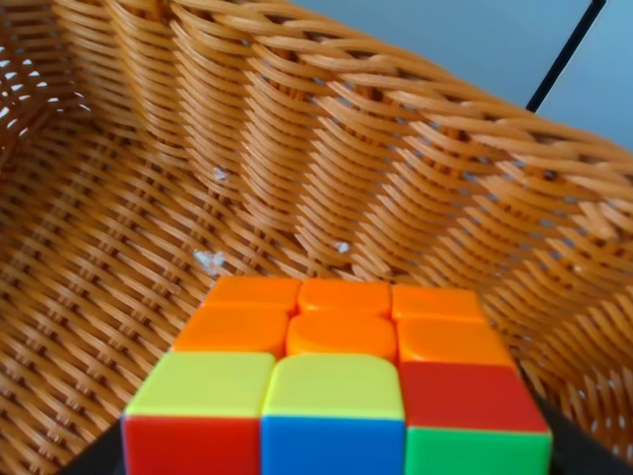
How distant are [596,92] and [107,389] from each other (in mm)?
303

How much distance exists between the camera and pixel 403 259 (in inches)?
8.03

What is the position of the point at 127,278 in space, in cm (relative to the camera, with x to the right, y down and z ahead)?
(-7.0, 1.4, 22.4)

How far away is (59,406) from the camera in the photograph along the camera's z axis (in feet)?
0.691

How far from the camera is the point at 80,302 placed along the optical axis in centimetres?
22.1

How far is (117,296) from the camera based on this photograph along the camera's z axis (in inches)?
8.73

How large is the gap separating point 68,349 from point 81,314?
1.3 cm

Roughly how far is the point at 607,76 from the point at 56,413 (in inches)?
12.64

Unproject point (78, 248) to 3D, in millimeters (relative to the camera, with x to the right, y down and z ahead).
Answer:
(-89, 3, 228)

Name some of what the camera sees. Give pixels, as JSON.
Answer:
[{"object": "cube", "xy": [336, 397]}]

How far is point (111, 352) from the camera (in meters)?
0.215

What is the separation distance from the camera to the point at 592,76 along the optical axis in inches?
13.39

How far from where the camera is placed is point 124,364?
21.4 cm

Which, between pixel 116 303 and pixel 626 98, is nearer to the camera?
pixel 116 303

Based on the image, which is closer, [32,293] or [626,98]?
[32,293]

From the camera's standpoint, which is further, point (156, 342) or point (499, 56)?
point (499, 56)

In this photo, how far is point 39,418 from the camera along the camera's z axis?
8.24 inches

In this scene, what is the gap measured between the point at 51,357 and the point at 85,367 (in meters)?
0.013
